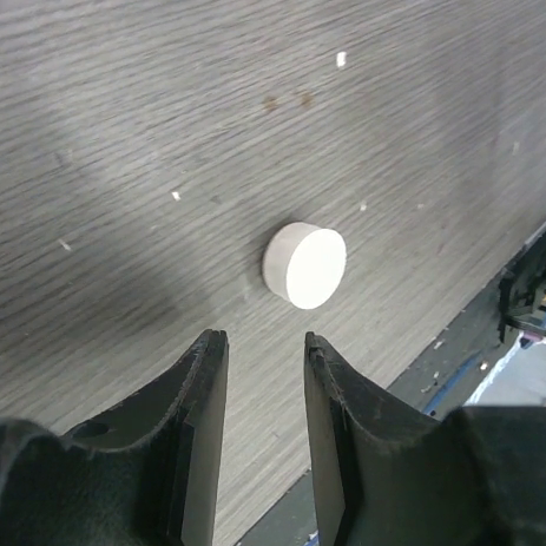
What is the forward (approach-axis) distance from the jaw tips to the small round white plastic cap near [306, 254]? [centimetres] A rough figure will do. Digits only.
3
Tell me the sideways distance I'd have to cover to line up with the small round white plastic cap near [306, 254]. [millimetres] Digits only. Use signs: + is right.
15
